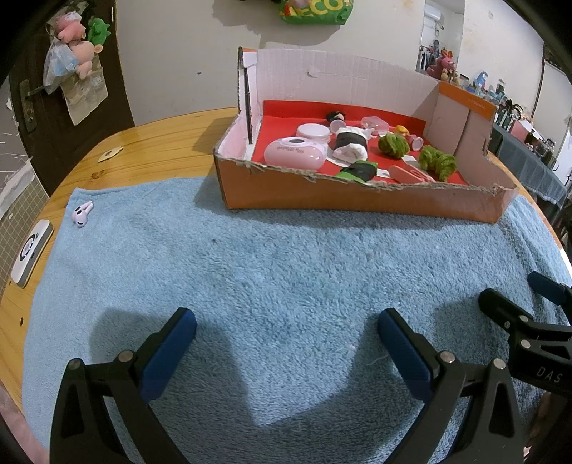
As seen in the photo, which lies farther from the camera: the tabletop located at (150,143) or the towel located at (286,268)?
the tabletop
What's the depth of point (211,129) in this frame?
10.8 in
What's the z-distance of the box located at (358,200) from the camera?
5.3 in
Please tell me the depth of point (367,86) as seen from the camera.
9.1 in
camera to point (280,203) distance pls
5.7 in
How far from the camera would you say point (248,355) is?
3.8 in
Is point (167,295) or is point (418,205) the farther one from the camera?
point (418,205)
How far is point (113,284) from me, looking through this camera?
4.6 in
